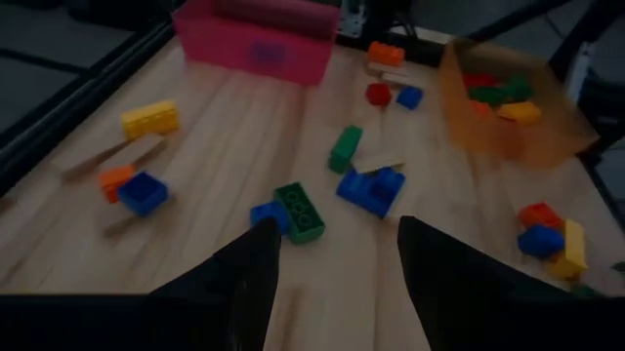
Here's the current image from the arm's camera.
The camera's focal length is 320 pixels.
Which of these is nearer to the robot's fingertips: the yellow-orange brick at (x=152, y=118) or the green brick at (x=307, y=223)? green brick
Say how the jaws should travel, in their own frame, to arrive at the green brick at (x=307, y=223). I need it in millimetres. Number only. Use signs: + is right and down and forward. -19, 102, 199
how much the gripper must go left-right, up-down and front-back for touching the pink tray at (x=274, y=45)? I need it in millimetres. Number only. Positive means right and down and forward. -73, -83, 427
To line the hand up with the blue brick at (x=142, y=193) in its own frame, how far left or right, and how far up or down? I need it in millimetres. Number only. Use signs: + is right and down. -176, 61
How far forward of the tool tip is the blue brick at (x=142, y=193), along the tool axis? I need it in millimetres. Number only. 181
